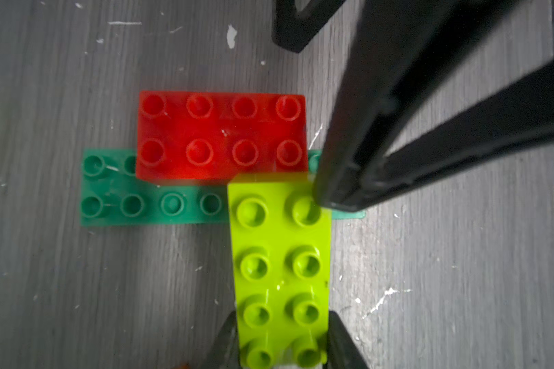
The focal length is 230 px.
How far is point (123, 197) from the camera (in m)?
0.097
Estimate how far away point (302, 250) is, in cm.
7.0
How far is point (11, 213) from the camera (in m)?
0.111
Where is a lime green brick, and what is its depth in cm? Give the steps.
Pixel: (279, 221)
Edge pixels: (233, 274), (329, 267)
Size in the image = sqrt((329 - 233)^2 + (274 - 267)^2) = 96 px
Real size: about 3.1 cm
Depth = focal length * real size / size in the image = 230 * 3.1 / 96 = 7.4 cm
